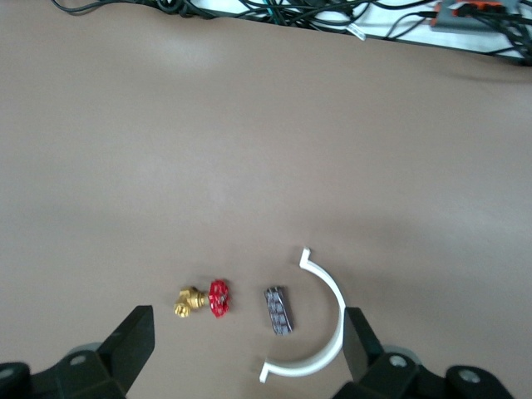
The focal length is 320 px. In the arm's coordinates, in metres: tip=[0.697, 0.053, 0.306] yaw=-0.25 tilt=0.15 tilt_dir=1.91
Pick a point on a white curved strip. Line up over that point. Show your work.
White curved strip: pixel (302, 367)
Where the gripper would land: (280, 253)
Offset right in the image ≈ 0.028 m
Offset up in the image ≈ -0.160 m
Image right, in the arm's axes = (cos(yaw), sin(yaw)) = (cos(-0.25), sin(-0.25)) = (0.969, -0.247)
Image up, in the arm's axes = (-sin(yaw), cos(yaw)) = (0.247, 0.969)
Move = offset right × image right + offset up × image up = 0.028 × (0.969, -0.247) + (-0.160) × (0.247, 0.969) = (-0.012, -0.162) m
Target = tip + move = (0.697, 0.053) + (-0.012, -0.162) = (0.685, -0.109) m
Distance to move = √((-0.012)² + (-0.162)²) = 0.162 m
Lined up already (within 0.02 m)? 0.162 ≥ 0.02, so no
